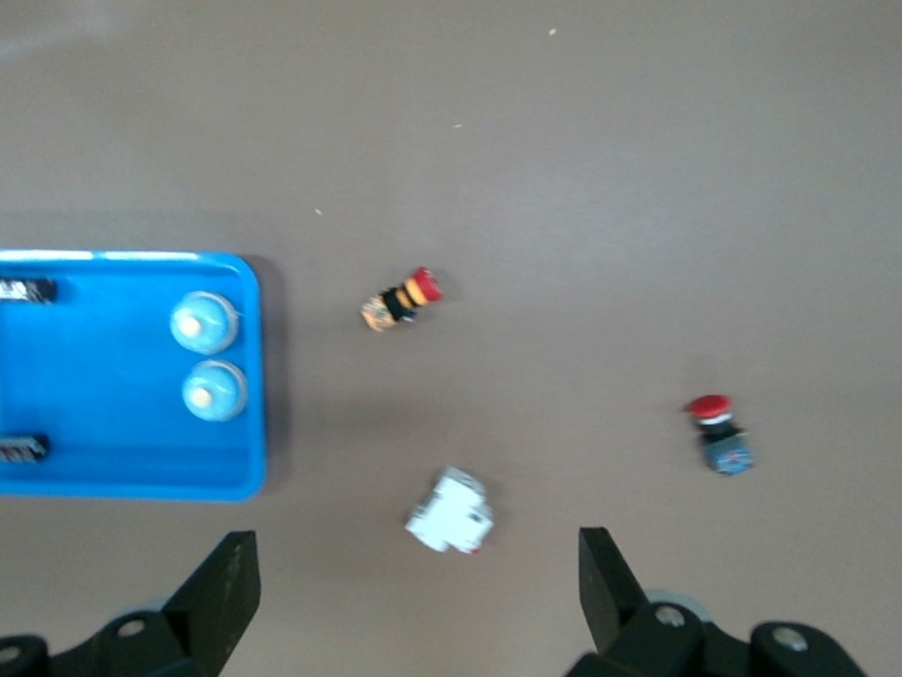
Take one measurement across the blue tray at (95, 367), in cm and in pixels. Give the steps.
True size ≈ 26.5 cm
Edges: (132, 251), (132, 497)
Apparent size = 497 − 251 = 246 px
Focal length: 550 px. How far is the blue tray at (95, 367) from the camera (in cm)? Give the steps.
Distance = focal length × true size / apparent size = 550 × 26.5 / 246 = 59.2 cm
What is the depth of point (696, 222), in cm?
54.7
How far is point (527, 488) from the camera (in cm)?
59.7
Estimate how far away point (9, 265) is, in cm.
57.6
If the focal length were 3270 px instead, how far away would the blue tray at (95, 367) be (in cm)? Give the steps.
Distance = focal length × true size / apparent size = 3270 × 26.5 / 246 = 352.3 cm
